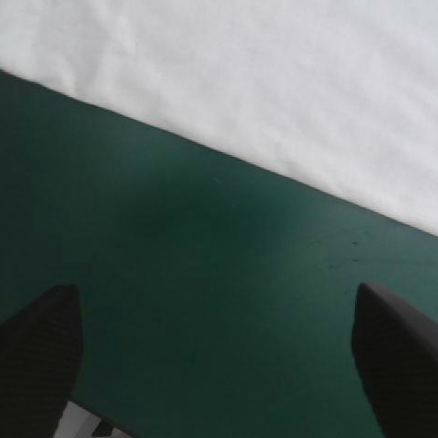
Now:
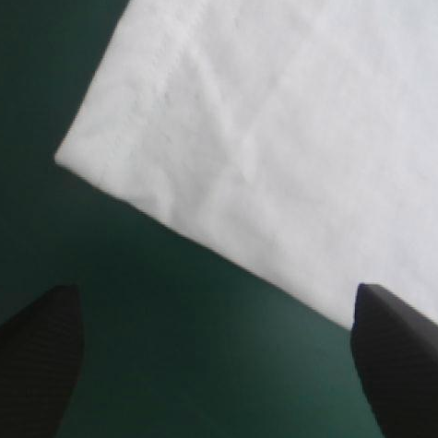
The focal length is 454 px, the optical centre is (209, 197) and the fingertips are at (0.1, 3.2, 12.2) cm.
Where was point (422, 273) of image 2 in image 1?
[283, 102]
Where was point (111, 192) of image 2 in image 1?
[23, 76]
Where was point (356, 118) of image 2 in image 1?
out of view
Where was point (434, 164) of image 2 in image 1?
[274, 11]
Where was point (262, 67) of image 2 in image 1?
out of view
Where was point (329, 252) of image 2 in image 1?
[205, 97]
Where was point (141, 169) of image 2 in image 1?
[43, 55]
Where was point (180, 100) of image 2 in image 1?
out of view
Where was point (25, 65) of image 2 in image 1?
out of view
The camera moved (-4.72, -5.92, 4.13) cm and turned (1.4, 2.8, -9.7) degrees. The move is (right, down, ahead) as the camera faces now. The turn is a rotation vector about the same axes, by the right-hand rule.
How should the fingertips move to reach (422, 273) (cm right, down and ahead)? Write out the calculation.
In image 1: (283, 102)
Lens distortion: small
Without the rotation = (283, 102) rotated by (-1.4, -2.8, 9.7) degrees = (274, 126)
Shift in x = 274 − 422 = -148 px
Pixels from centre = 274 − 209 = 65 px
Depth = (focal length × move right − pixels from centre × move ahead) ÷ shift = (454 × (-4.72) − 65 × 4.13) ÷ (-148) = (-2142.88 − 268.45) ÷ (-148) = -2411.33 ÷ (-148) = 16.3 cm
Right of the camera = (x − centre x) × depth ÷ focal length = (422 − 209) × 16.3 ÷ 454 = 7.6 cm
Down from the camera = (y − centre y) × depth ÷ focal length = (273 − 197) × 16.3 ÷ 454 = 2.7 cm
From the fingertips = (right, down, depth) − fingertips = (7.6, 2.7, 16.3) − (0.1, 3.2, 12.2) = (7.5, -0.5, 4.1) cm
Between the fingers? no
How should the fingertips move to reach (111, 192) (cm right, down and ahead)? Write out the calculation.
In image 1: (23, 76)
Lens distortion: small
Without the rotation = (23, 76) rotated by (-1.4, -2.8, 9.7) degrees = (21, 54)
Shift in y = 54 − 192 = -138 px
Pixels from centre = 54 − 197 = -143 px
Depth = (focal length × move down − pixels from centre × move ahead) ÷ shift = (454 × (-5.92) − (-143) × 4.13) ÷ (-138) = (-2687.68 − (-590.59)) ÷ (-138) = -2097.09 ÷ (-138) = 15.2 cm
Right of the camera = (x − centre x) × depth ÷ focal length = (111 − 209) × 15.2 ÷ 454 = -3.3 cm
Down from the camera = (y − centre y) × depth ÷ focal length = (192 − 197) × 15.2 ÷ 454 = -0.2 cm
From the fingertips = (right, down, depth) − fingertips = (-3.3, -0.2, 15.2) − (0.1, 3.2, 12.2) = (-3.4, -3.4, 3.0) cm
Between the fingers? no
